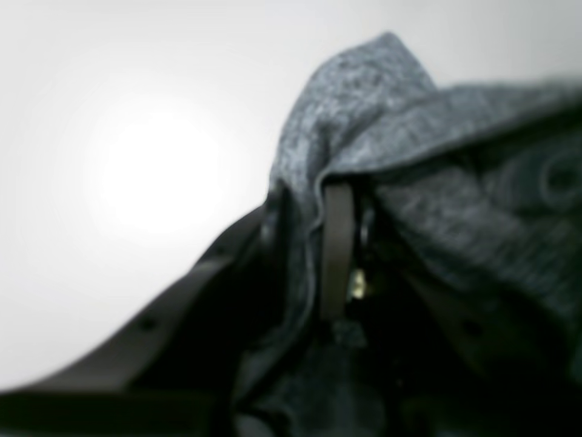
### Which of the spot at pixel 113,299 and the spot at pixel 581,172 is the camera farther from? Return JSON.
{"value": "spot at pixel 113,299"}

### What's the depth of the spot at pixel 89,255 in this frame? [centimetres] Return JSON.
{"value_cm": 15.3}

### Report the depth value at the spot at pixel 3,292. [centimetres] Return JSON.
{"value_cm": 15.6}

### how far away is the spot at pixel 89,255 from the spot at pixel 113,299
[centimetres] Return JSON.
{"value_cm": 2.2}

